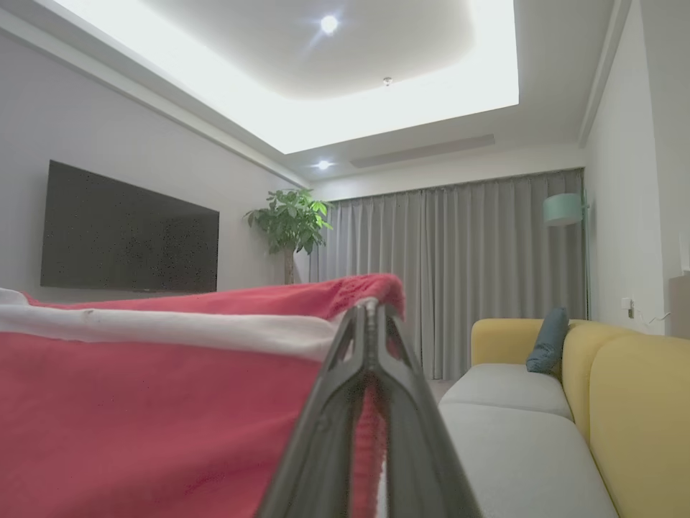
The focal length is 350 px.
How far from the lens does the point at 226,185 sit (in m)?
3.395

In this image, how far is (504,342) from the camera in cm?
249.3

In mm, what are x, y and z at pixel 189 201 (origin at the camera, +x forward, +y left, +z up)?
(3022, 1269, 461)

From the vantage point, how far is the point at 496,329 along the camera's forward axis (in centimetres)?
257.3

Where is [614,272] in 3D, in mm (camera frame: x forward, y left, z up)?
(2161, -1743, -81)

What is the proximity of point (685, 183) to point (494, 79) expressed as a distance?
65.28 inches

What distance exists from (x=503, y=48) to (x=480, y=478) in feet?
8.374

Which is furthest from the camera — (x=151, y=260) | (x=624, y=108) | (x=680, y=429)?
(x=151, y=260)

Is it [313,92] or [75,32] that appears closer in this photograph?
[75,32]

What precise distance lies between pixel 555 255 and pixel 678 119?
6.718 feet

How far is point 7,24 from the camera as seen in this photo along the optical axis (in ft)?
6.466

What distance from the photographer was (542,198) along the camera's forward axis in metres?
3.407

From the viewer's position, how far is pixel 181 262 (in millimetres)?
2800

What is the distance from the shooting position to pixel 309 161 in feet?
13.443

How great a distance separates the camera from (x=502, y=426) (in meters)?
1.105

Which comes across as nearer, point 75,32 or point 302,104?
point 75,32

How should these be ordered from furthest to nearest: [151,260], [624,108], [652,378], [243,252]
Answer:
[243,252] > [151,260] > [624,108] > [652,378]

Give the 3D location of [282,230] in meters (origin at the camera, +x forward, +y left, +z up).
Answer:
(3.588, 0.611, 0.275)

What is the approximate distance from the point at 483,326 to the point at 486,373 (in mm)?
666

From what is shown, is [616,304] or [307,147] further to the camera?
[307,147]

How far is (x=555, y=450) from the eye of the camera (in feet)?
3.031

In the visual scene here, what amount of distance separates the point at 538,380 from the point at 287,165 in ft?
11.117

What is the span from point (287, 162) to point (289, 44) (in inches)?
67.00
